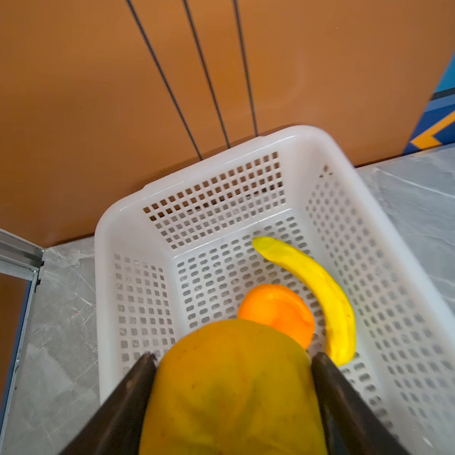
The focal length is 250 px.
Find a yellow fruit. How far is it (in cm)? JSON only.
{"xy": [232, 402], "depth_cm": 7.7}
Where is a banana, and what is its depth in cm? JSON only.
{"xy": [272, 248], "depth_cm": 30.1}
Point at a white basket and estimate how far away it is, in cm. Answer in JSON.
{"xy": [179, 269], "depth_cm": 34.2}
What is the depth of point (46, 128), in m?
0.25
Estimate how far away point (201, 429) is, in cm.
7.4
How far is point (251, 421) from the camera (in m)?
0.07
